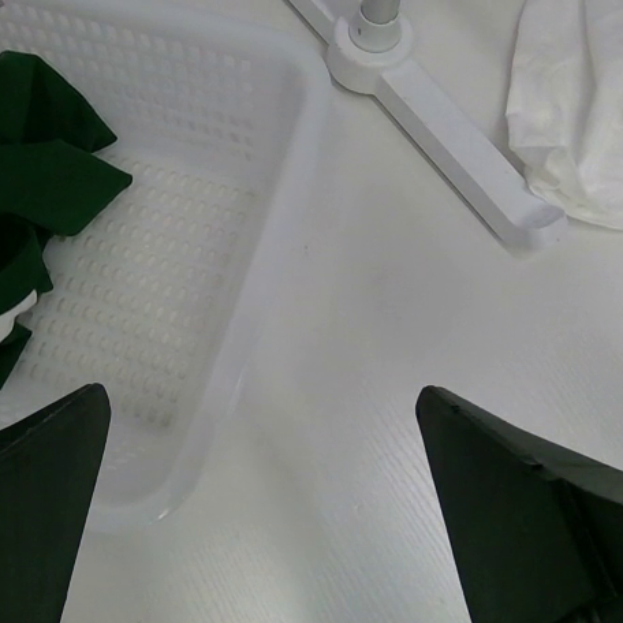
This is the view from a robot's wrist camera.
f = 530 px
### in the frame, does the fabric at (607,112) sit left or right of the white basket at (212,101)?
right

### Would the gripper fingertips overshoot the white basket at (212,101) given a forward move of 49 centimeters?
yep

